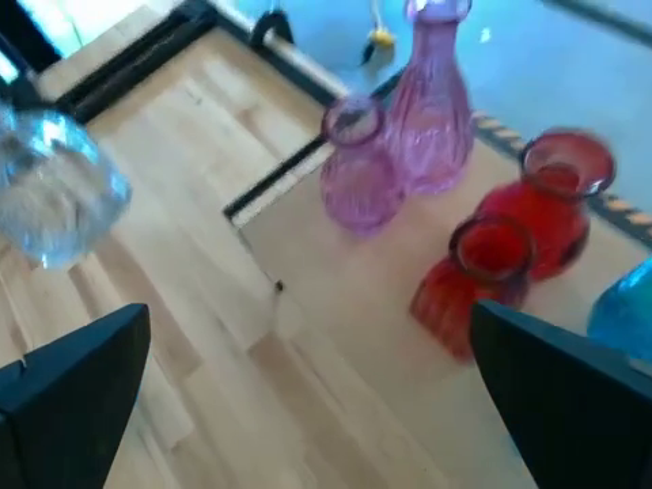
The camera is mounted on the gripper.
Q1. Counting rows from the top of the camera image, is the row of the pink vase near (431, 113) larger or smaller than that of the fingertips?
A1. Smaller.

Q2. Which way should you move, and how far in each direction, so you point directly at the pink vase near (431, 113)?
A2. Right by 94 millimetres and up by 34 millimetres.

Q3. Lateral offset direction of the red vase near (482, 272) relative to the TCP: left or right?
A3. Right.

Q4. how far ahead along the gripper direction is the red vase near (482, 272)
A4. Approx. 90 millimetres.

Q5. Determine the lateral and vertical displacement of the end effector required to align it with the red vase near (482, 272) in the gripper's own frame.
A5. Right by 88 millimetres and down by 29 millimetres.

